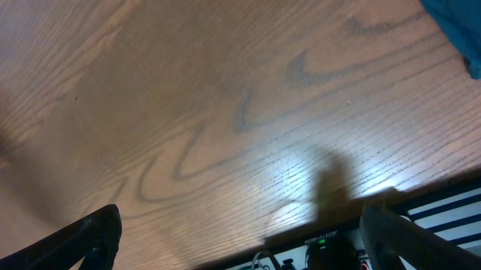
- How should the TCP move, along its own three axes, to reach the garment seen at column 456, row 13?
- 7.6 in right / 3.1 in up / 6.6 in forward.
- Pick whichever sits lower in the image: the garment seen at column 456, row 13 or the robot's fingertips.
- The robot's fingertips.
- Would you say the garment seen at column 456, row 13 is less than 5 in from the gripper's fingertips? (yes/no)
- No.
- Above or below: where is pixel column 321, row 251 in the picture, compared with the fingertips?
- Below.
